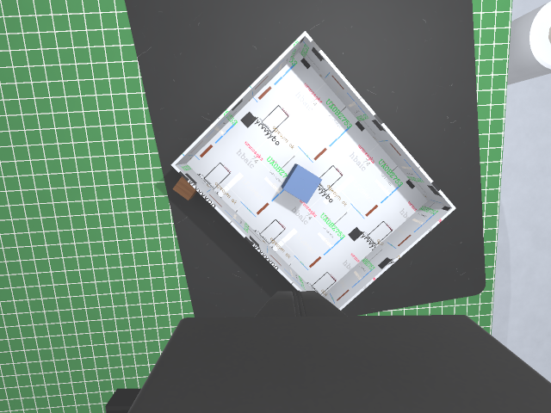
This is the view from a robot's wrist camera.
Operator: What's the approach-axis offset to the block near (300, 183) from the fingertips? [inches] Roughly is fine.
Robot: approximately 11 in
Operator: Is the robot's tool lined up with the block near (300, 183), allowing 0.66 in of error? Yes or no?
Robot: no
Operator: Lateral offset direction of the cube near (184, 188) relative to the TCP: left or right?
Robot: left
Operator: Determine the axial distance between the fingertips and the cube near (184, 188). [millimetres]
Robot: approximately 291 mm
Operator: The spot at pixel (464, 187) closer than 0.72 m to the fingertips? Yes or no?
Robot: yes
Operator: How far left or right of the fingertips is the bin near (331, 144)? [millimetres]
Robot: 73 mm right
